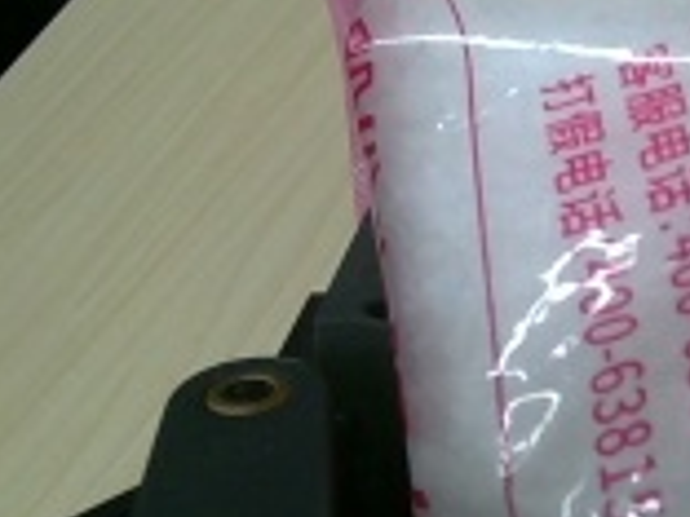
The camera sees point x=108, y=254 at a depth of 36 centimeters.
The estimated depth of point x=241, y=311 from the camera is 30 centimeters.
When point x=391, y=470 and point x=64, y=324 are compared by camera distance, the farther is point x=64, y=324.
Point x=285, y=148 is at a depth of 33 centimeters.
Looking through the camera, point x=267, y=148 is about 33 centimeters away.
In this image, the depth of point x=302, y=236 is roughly 30 centimeters.
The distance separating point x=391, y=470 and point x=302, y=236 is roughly 22 centimeters.
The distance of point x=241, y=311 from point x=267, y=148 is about 6 centimeters.
